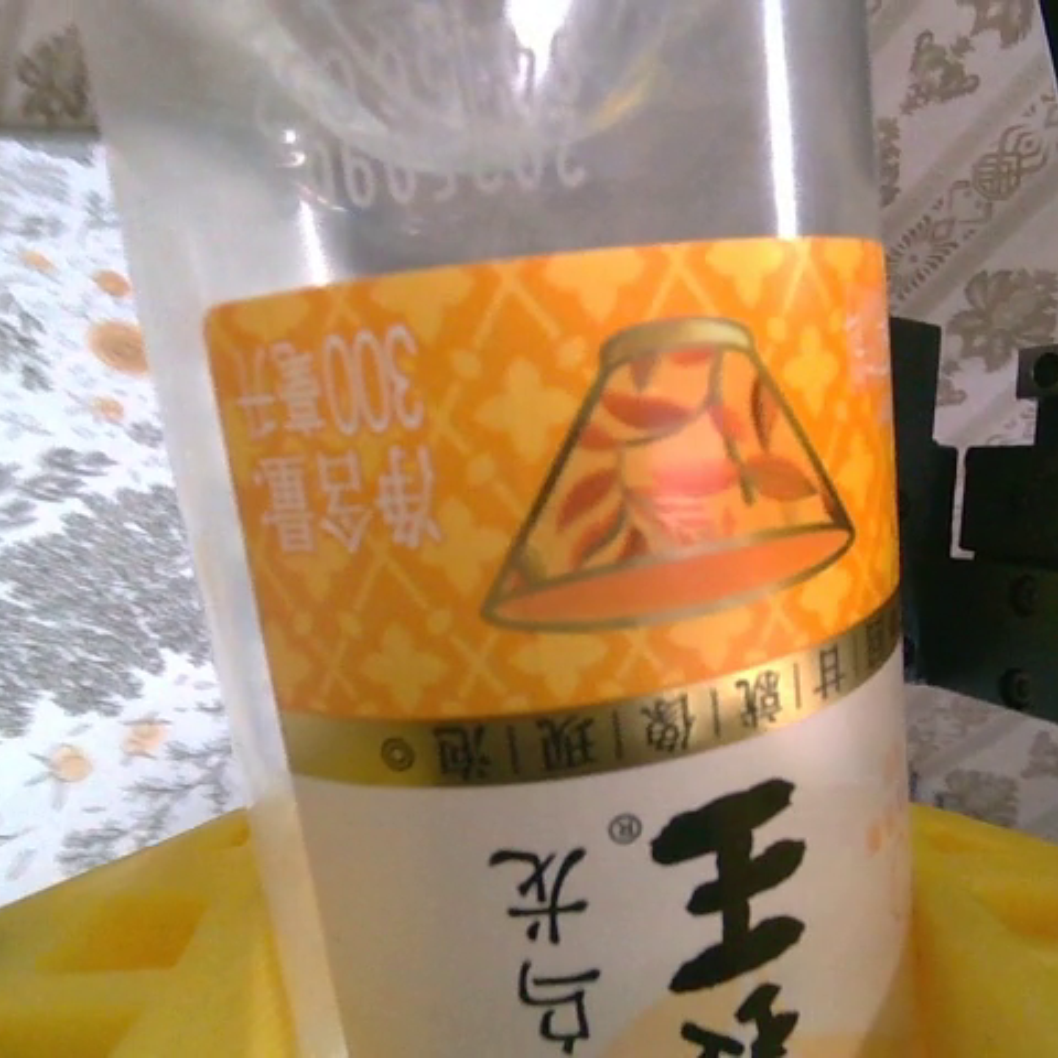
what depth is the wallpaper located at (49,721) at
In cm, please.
31.6 cm

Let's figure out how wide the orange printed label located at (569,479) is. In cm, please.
2.5 cm

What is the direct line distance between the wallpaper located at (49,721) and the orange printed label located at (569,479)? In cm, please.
34.3 cm

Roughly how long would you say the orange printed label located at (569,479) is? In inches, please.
1.7 in

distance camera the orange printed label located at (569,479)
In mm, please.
48 mm

